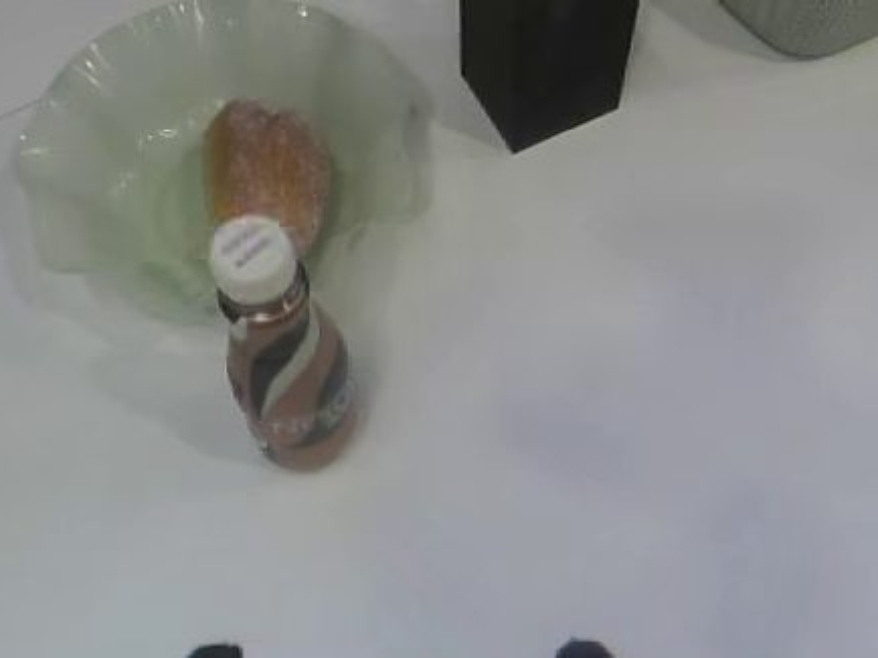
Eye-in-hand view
Question: If you kept only the pixel columns with index below width / 2, would the brown white-capped coffee bottle at column 288, row 355 still be visible?
A: yes
B: no
Answer: A: yes

Question: Suppose a camera move to centre the white cap at column 251, row 254 is too small. Which side of centre will the white cap at column 251, row 254 still be on, right or left?
A: right
B: left
Answer: B: left

Question: Which way does the brown white-capped coffee bottle at column 288, row 355 travel if it's shoved inward, toward the photo's middle, right or left?
A: right
B: left
Answer: A: right

